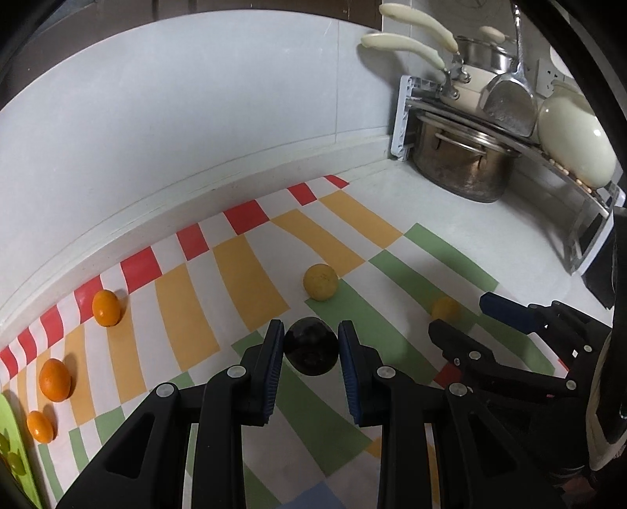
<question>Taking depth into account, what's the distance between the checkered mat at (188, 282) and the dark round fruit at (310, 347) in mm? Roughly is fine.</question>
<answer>154 mm</answer>
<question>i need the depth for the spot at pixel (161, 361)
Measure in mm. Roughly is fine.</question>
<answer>147 mm</answer>
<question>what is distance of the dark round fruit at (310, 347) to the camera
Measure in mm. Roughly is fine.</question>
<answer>106 mm</answer>
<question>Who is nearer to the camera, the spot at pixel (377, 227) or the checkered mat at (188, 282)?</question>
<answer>the checkered mat at (188, 282)</answer>
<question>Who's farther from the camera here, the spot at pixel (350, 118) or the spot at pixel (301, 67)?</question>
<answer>the spot at pixel (350, 118)</answer>
